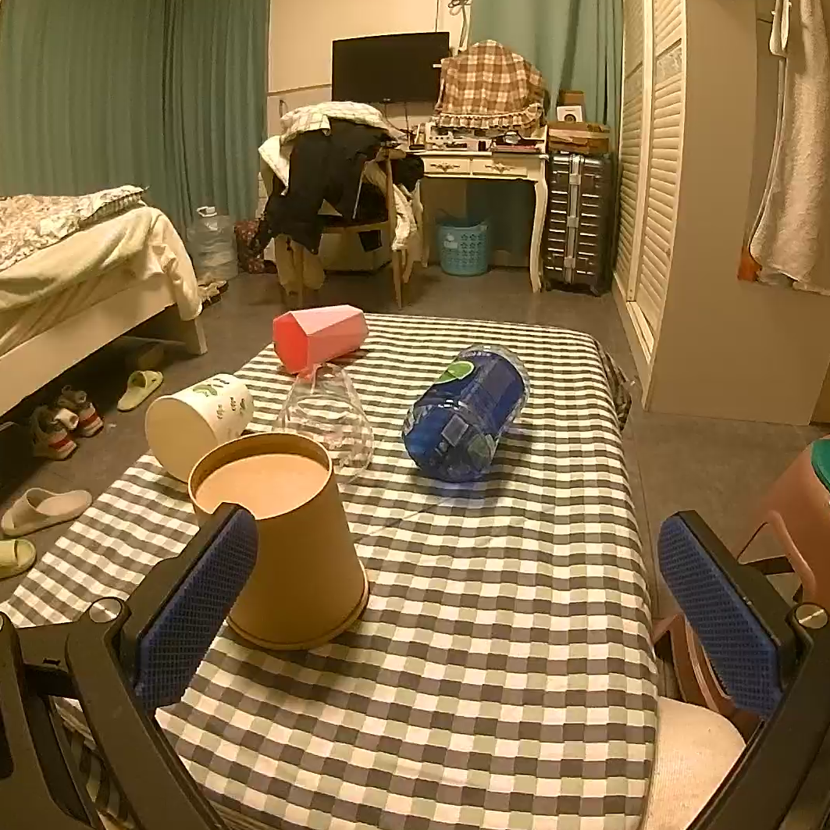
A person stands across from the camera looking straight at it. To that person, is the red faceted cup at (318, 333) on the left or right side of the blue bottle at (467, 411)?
right
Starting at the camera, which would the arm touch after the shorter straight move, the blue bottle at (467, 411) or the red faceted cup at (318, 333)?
the blue bottle
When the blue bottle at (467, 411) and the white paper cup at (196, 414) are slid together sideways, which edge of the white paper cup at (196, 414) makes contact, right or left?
right
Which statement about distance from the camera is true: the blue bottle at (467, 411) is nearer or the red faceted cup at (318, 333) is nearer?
the blue bottle is nearer
